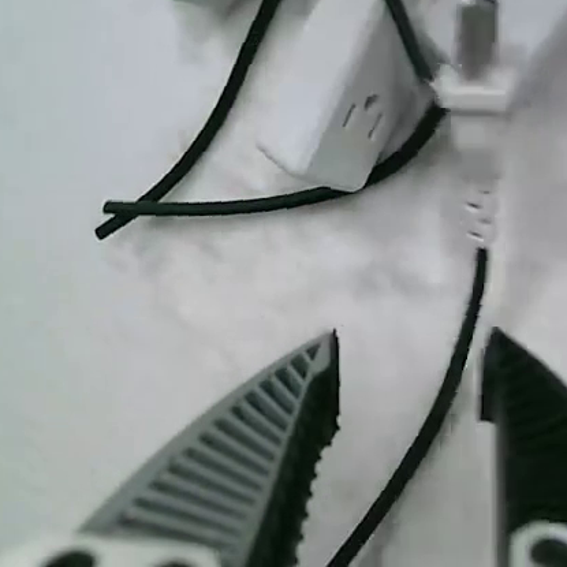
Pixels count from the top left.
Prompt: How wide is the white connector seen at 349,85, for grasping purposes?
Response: 3.4 cm

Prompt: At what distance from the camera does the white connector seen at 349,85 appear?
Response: 15.1 cm

